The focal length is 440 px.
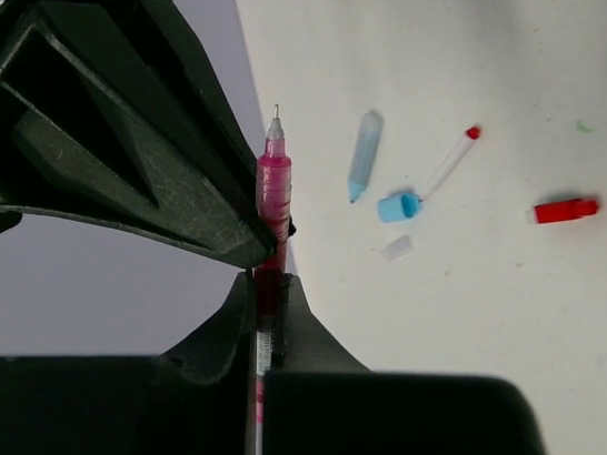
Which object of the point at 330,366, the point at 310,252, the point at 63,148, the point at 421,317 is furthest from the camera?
the point at 310,252

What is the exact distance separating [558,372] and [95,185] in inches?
12.35

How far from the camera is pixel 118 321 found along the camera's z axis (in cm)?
57.9

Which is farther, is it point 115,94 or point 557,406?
point 557,406

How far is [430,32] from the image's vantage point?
13.62 inches

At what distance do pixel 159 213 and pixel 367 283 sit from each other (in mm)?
403

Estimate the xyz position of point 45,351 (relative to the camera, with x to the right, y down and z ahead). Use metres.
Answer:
(-0.330, 0.158, 0.540)

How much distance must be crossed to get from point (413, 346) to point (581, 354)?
0.18 m

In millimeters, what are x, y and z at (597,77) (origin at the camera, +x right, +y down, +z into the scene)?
(163, -83, 244)

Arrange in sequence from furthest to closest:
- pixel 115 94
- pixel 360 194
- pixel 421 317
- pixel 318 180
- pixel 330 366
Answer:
pixel 318 180, pixel 360 194, pixel 421 317, pixel 115 94, pixel 330 366

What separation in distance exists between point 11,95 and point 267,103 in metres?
0.58

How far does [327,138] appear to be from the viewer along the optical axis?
1.716 feet

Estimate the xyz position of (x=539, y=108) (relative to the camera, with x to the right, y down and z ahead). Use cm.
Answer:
(14.9, -7.5, 27.7)

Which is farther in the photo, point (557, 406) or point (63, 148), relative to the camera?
point (557, 406)

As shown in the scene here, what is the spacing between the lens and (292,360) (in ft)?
0.25

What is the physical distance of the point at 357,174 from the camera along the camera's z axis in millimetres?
462

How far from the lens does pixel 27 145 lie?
0.13 meters

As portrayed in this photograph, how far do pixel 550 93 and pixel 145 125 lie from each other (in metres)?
0.26

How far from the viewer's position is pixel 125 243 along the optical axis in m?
0.60

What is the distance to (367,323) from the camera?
0.52m

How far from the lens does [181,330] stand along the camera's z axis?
0.61 m

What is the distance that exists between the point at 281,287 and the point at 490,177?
24.8cm

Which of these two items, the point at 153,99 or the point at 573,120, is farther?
the point at 573,120
